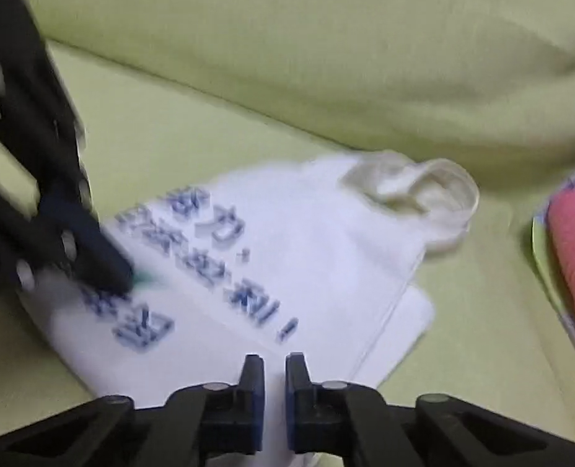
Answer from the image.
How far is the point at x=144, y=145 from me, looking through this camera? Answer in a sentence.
The distance between the lens and the point at x=144, y=145 is 15.1 inches.

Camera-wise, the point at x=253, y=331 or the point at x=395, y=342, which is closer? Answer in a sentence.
Of the point at x=253, y=331 and the point at x=395, y=342, the lower depth value goes to the point at x=253, y=331.

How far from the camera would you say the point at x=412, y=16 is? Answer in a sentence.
Seen from the camera, the point at x=412, y=16 lies at a depth of 19.2 inches.

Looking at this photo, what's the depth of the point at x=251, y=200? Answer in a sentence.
In camera coordinates, the point at x=251, y=200 has a depth of 11.8 inches.

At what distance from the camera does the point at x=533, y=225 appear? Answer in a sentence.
Looking through the camera, the point at x=533, y=225 is about 22.2 inches away.

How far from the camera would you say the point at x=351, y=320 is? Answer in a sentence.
The point at x=351, y=320 has a depth from the camera of 10.0 inches.

